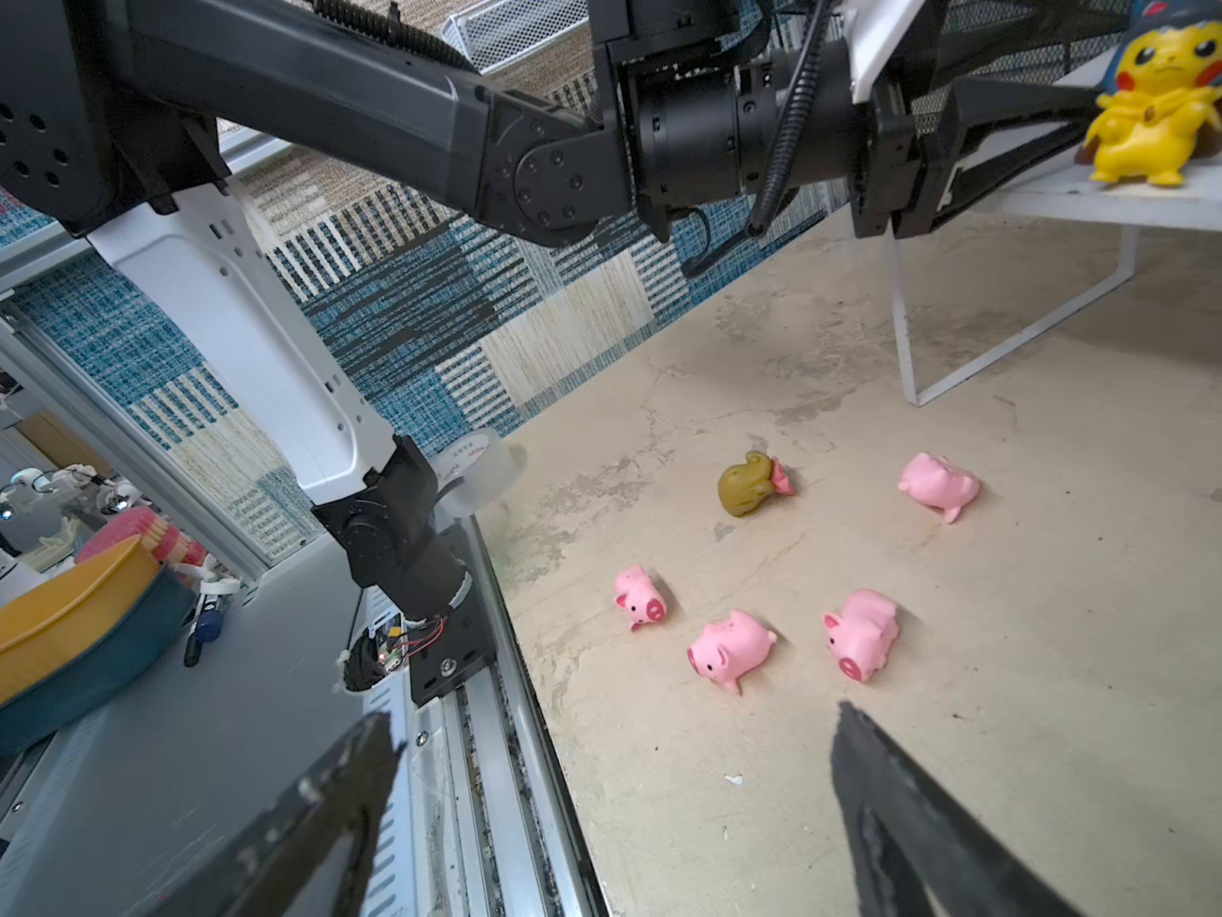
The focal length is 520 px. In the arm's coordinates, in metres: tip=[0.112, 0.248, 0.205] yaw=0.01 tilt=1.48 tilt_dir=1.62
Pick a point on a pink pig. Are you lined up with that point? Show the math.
Pink pig: pixel (736, 641)
Spot straight below the gripper: below the picture
Offset right in the picture ~ 0.007 m
Offset up in the picture ~ 0.141 m
Picture right, in the arm's axes = (cos(yaw), sin(yaw)) = (cos(0.01), sin(0.01)) = (1.000, 0.010)
Picture up, in the arm's axes = (-sin(yaw), cos(yaw)) = (-0.010, 1.000)
Move = offset right * picture right + offset up * picture up = 0.007 * (1.000, 0.010) + 0.141 * (-0.010, 1.000) = (0.006, 0.141) m
Target = tip + move = (0.112, 0.248) + (0.006, 0.141) = (0.118, 0.389) m
Distance to move = sqrt(0.006**2 + 0.141**2) = 0.141 m
Lined up (within 0.02 m)? 0.141 >= 0.02, so no
